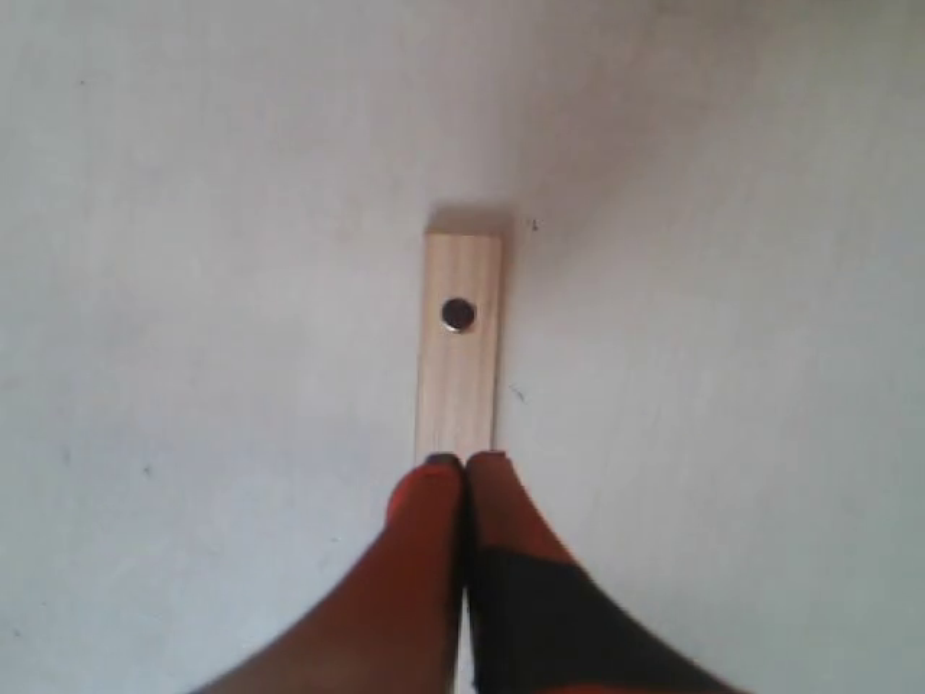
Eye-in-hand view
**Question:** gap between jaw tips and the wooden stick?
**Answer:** Approximately 5.1 cm

